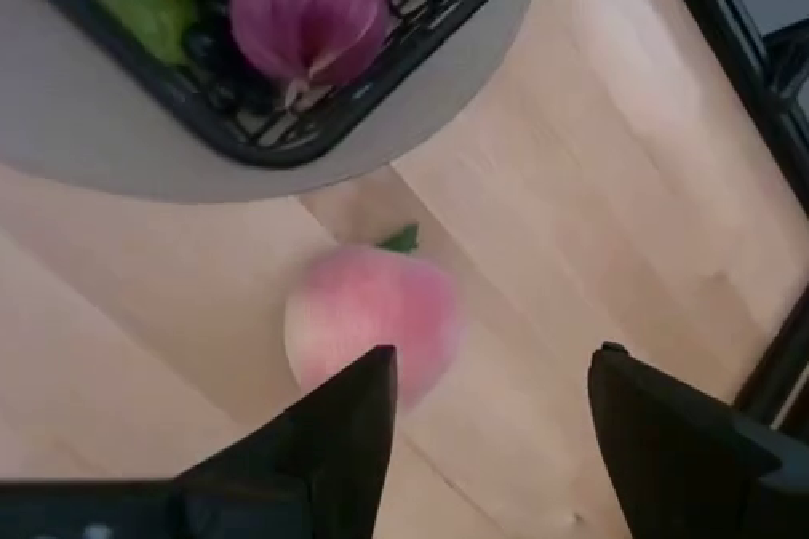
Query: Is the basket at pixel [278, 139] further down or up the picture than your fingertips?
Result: up
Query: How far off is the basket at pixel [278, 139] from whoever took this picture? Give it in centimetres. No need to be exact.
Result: 24
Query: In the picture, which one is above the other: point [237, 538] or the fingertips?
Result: the fingertips
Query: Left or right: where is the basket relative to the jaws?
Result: left
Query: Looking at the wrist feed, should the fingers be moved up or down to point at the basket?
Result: up
